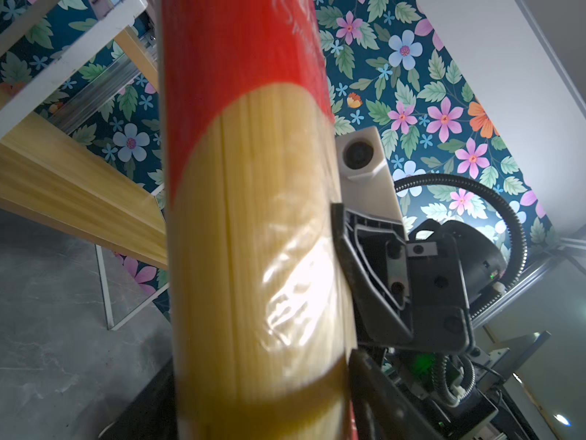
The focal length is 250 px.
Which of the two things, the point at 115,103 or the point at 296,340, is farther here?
the point at 115,103

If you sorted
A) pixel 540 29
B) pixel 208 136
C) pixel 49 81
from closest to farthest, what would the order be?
pixel 208 136
pixel 49 81
pixel 540 29

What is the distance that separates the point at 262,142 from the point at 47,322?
1.484ft

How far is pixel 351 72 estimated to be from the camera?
63.4 centimetres

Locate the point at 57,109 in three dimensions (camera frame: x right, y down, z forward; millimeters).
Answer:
(-540, -238, 516)

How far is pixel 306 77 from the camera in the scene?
3.39 inches

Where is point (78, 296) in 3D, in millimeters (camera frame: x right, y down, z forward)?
(-369, 122, 387)

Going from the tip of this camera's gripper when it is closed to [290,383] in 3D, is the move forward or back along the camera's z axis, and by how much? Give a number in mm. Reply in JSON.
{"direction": "back", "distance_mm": 25}

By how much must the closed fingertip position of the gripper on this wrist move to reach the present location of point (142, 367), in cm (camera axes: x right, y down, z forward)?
(-26.3, 19.8, 32.4)

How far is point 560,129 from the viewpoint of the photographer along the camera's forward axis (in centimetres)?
72.2

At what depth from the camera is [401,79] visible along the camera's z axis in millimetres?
652

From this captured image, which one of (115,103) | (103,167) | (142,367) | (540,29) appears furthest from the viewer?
(540,29)

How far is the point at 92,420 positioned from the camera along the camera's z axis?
297mm

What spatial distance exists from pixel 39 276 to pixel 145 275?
0.861ft

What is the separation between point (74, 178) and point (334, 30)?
0.633 m

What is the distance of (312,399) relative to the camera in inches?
2.85

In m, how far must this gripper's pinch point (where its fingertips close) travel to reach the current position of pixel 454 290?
0.115

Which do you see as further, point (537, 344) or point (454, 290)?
point (537, 344)

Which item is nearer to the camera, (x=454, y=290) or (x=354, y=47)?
(x=454, y=290)

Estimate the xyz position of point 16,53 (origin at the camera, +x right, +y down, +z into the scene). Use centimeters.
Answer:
(-47.6, -26.9, 38.1)

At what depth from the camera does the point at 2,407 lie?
0.229 metres

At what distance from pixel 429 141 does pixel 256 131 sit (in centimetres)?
72.6

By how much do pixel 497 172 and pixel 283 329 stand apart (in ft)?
2.793

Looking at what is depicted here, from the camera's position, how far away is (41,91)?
0.552 feet

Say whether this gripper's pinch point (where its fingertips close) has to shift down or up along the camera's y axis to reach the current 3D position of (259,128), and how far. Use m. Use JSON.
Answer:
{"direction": "up", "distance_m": 0.076}

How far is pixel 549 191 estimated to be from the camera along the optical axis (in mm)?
732

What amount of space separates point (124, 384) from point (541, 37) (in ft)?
3.918
